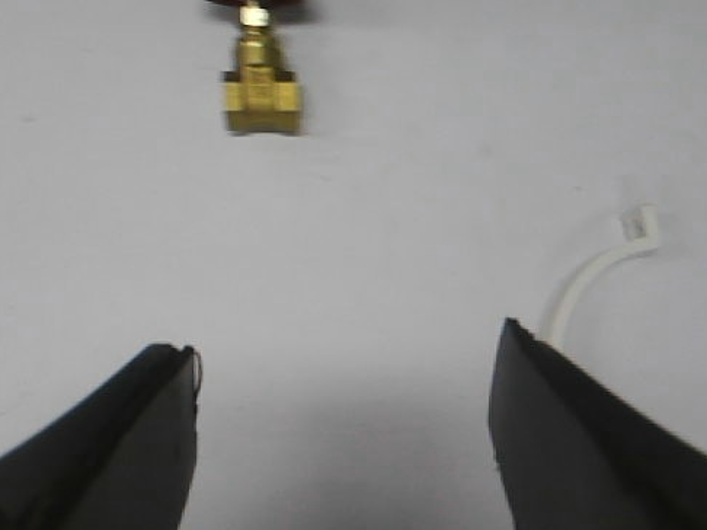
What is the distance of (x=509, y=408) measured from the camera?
11.1cm

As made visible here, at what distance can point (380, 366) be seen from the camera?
0.317 m

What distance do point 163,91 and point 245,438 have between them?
0.534 ft

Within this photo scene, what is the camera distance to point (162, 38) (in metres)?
0.338

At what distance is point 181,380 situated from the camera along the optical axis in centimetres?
10.4

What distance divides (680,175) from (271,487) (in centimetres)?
23.9

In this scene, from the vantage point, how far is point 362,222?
12.98 inches

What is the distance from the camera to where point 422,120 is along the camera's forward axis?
1.125 feet

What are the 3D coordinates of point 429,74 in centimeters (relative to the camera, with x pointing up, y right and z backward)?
(9.3, 3.7, -34.8)

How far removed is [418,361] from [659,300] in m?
0.117

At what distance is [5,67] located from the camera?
0.327 metres

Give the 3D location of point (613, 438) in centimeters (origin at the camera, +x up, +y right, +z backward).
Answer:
(-1.9, 2.9, -8.2)

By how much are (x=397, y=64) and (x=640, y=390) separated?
18.8 centimetres

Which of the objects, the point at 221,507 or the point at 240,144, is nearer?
the point at 221,507

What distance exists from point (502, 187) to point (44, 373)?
21.9 cm

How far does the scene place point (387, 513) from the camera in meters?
0.305

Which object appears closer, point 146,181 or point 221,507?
point 221,507

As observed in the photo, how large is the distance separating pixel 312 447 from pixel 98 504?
23.7 cm

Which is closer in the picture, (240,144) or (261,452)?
(261,452)

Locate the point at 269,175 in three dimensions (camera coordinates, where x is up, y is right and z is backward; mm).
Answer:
(41, -39, -330)

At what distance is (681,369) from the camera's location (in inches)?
13.00
